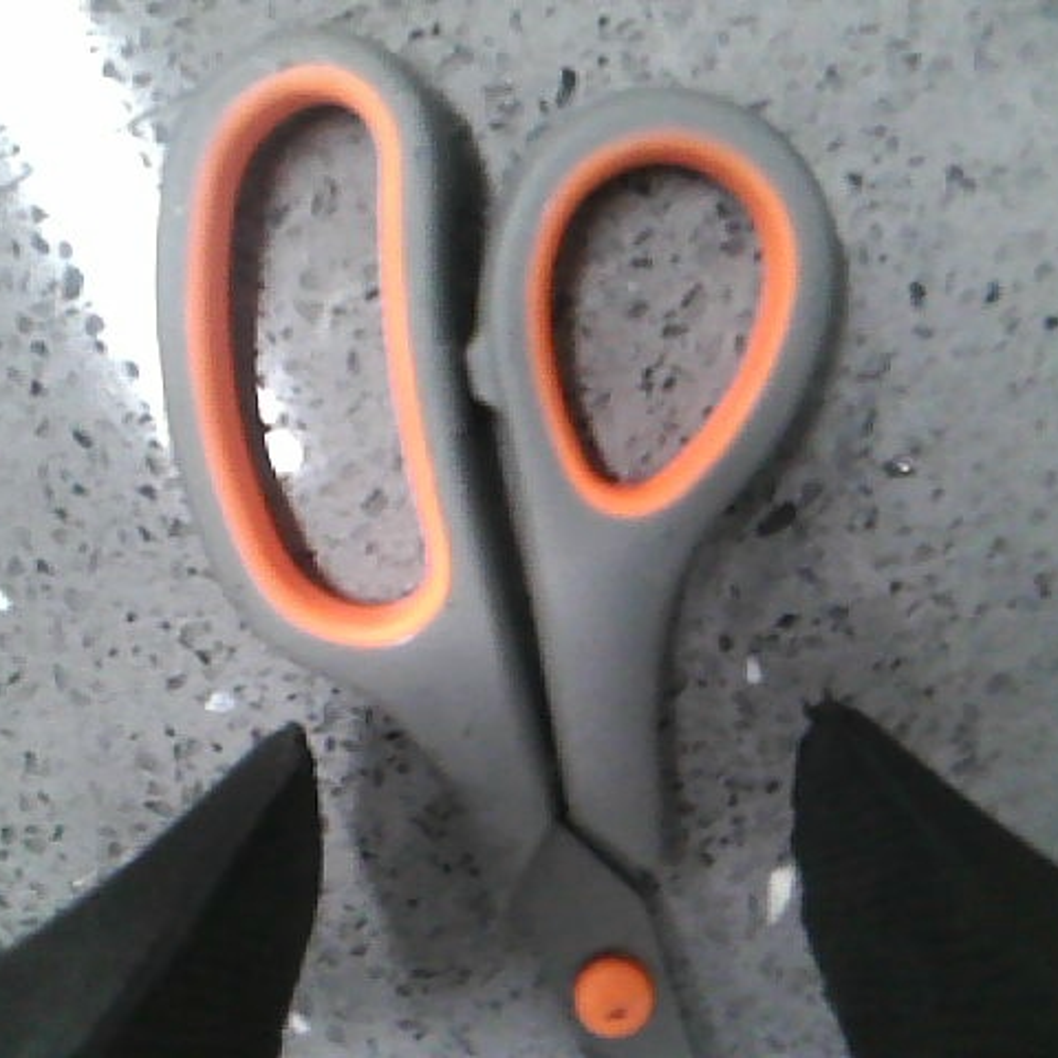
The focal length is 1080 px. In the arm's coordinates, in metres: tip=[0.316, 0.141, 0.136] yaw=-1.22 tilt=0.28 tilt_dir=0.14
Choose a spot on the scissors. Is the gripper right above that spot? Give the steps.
Scissors: at (512, 486)
Spot straight below the gripper: (563, 757)
Offset right in the picture ≈ -0.005 m
Offset up in the picture ≈ 0.033 m
Picture right, in the arm's axes = (cos(yaw), sin(yaw)) = (cos(-1.22), sin(-1.22)) = (0.344, -0.939)
Picture up, in the arm's axes = (-sin(yaw), cos(yaw)) = (0.939, 0.344)
Move = offset right × picture right + offset up × picture up = -0.005 × (0.344, -0.939) + 0.033 × (0.939, 0.344) = (0.029, 0.016) m
Goal = tip + move = (0.316, 0.141) + (0.029, 0.016) = (0.345, 0.157) m
Distance to move = √(0.029² + 0.016²) = 0.033 m
Lined up (within 0.02 m)? 0.033 ≥ 0.02, so no
